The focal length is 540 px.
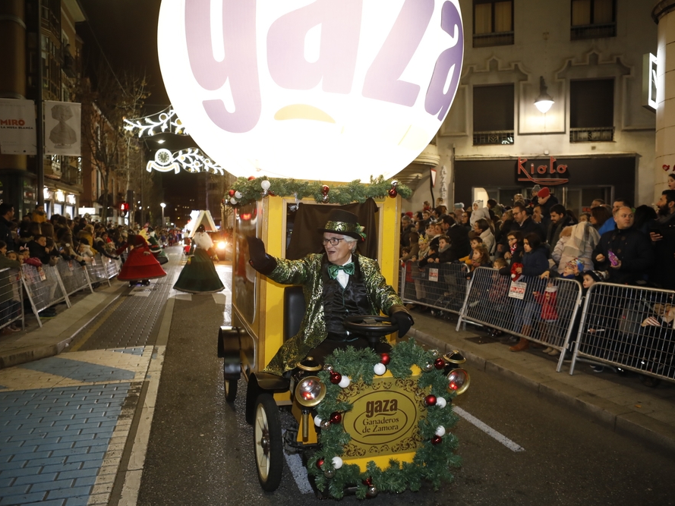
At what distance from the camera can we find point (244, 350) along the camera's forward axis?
5.30m

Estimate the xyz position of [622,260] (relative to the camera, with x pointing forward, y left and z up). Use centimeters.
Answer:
(667, -355, -9)

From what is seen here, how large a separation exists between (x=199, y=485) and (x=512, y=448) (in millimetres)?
2570

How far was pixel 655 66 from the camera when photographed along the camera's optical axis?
13845 mm

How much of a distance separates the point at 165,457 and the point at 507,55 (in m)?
21.8

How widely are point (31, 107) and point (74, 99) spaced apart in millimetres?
22294

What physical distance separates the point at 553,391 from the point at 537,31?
19713 millimetres

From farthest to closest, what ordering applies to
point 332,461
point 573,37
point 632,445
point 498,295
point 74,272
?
point 573,37, point 74,272, point 498,295, point 632,445, point 332,461

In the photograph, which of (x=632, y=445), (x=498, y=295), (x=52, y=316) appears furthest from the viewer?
(x=52, y=316)

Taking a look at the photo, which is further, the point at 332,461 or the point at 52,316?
the point at 52,316

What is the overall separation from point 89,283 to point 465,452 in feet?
39.7

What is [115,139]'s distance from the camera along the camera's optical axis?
112 feet

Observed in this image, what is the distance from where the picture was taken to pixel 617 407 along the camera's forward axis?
5.29 metres

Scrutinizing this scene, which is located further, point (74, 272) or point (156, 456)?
point (74, 272)

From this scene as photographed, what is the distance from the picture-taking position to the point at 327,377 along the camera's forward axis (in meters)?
3.22

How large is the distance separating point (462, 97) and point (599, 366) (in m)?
17.5

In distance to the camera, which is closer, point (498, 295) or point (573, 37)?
point (498, 295)

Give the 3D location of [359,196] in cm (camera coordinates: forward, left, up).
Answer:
(459, -19, 48)

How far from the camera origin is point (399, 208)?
16.4 feet

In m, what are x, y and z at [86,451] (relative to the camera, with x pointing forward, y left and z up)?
(4.33, 2.03, -1.61)

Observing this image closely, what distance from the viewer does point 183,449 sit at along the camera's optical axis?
445cm

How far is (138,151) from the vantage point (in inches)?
1843

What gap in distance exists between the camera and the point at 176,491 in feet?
12.3
